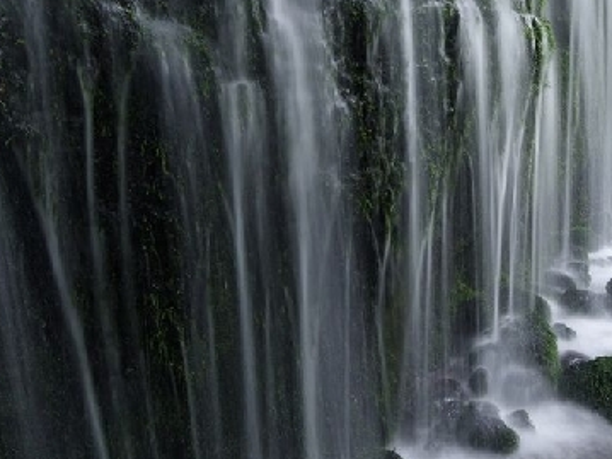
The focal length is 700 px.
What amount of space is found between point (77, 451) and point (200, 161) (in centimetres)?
155

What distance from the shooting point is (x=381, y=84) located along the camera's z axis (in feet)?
13.9

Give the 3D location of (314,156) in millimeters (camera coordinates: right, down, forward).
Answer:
(65, -422, 4048)

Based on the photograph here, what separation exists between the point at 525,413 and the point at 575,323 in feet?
6.20

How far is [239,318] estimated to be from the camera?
4075 mm

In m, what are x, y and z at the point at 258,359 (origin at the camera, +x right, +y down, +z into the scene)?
(-0.25, 0.74, 4.20)

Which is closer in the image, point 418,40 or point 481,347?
point 418,40

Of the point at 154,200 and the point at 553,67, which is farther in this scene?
the point at 553,67

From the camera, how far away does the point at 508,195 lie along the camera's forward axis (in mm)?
5871

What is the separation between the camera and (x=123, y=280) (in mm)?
3695

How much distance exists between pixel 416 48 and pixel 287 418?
2437mm

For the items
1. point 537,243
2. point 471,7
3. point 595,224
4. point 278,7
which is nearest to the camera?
point 278,7

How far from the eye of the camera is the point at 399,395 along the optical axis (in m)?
4.65

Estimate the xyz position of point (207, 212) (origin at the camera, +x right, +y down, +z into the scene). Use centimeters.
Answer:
(-49, -9, 381)

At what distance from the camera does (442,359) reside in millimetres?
5104

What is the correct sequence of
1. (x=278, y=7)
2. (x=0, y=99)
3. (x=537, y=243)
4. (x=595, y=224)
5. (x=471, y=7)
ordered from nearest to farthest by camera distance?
(x=0, y=99), (x=278, y=7), (x=471, y=7), (x=537, y=243), (x=595, y=224)

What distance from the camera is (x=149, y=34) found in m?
3.50

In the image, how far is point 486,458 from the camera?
4217mm

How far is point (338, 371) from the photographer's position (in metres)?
4.43

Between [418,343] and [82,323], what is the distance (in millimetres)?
2240

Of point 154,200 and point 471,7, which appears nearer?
point 154,200

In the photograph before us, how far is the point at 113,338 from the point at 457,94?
105 inches

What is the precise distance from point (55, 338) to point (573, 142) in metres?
6.10
